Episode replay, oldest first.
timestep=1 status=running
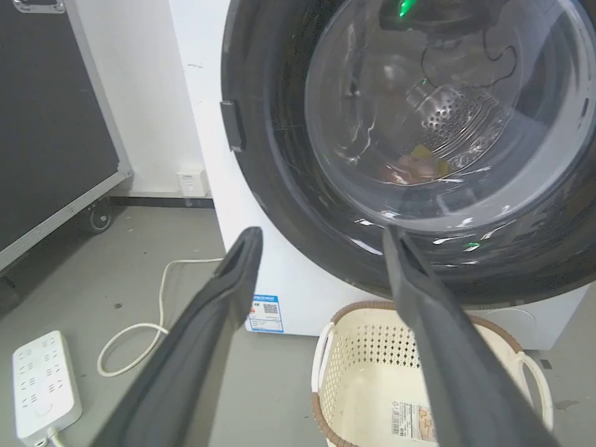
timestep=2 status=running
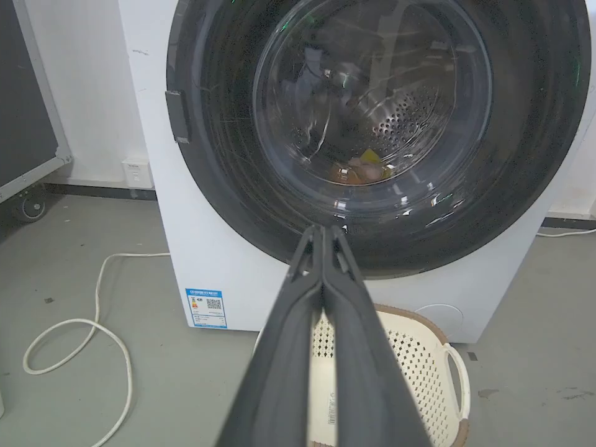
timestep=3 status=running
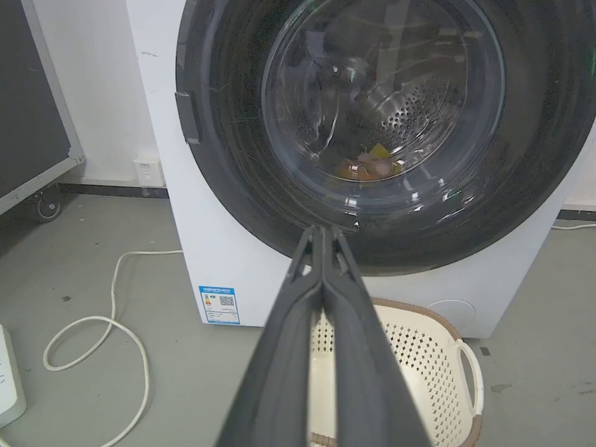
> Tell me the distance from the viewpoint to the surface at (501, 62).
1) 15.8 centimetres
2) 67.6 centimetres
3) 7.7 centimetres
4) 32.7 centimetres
4
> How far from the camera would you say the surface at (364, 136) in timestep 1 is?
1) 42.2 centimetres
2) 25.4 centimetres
1
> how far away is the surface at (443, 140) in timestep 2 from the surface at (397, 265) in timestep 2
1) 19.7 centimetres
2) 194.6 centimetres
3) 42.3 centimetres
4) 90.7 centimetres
1
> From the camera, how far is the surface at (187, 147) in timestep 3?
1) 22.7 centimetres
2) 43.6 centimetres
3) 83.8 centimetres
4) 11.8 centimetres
2
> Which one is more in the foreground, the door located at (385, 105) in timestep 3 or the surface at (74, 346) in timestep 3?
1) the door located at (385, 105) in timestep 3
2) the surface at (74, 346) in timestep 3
1
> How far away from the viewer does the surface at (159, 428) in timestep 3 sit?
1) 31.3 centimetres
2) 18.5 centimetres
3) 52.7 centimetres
3
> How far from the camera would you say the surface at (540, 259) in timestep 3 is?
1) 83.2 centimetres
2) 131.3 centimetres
1
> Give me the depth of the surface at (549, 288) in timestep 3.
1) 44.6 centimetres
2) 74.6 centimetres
2
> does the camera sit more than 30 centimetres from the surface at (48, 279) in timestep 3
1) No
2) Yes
2
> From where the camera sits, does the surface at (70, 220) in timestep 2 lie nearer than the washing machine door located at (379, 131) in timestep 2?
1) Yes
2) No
2
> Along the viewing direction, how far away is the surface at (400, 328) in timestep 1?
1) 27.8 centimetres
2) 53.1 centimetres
2
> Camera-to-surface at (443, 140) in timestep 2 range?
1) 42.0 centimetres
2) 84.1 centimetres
1
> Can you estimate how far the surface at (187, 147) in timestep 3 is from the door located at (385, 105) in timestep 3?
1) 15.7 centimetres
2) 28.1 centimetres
2
